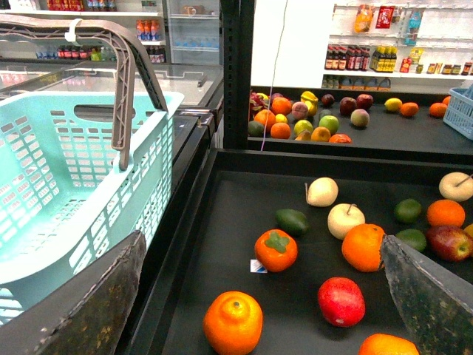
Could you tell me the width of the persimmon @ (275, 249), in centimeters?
Roughly 8.3 centimeters.
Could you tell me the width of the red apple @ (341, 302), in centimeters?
Roughly 7.6 centimeters.
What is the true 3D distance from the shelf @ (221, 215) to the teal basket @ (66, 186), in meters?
Roughly 0.365 meters.
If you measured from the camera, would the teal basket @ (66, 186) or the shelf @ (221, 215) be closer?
The teal basket.
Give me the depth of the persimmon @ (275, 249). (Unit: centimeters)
Roughly 58.4 centimeters.
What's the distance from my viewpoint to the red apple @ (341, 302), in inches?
Roughly 19.1 inches.
